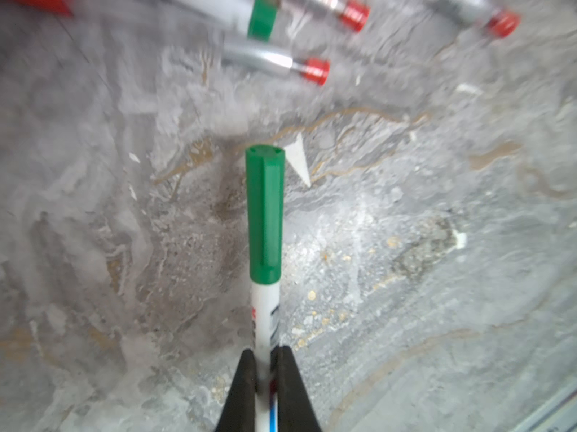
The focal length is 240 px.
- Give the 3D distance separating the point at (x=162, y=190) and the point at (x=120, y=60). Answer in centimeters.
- roughly 4.2 cm
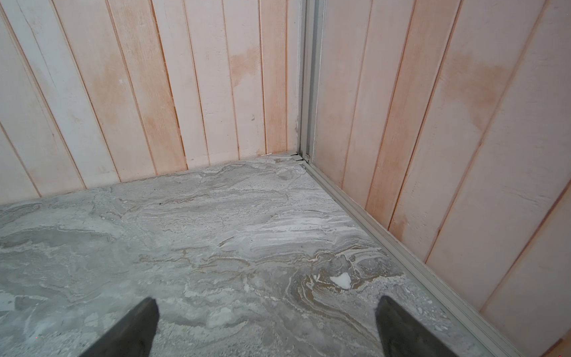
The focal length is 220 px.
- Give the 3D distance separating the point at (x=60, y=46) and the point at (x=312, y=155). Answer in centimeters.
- roughly 50.5 cm
